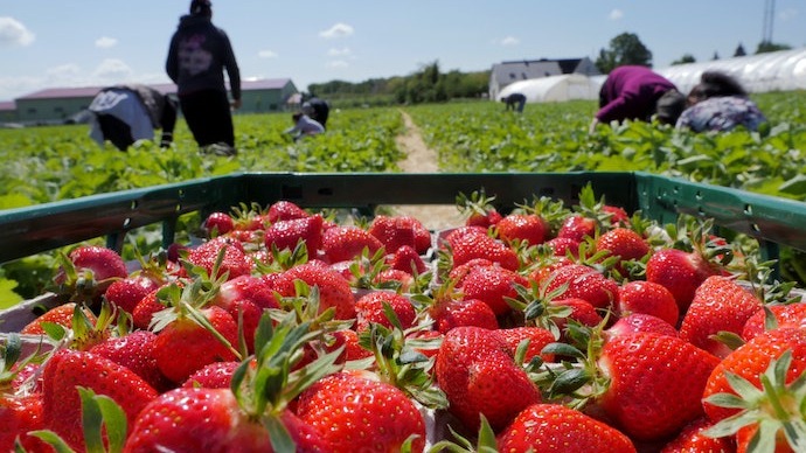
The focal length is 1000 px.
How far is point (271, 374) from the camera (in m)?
0.285
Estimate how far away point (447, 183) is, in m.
0.308
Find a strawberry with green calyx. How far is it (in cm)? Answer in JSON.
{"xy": [632, 381], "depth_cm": 28.9}
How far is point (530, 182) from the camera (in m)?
0.308
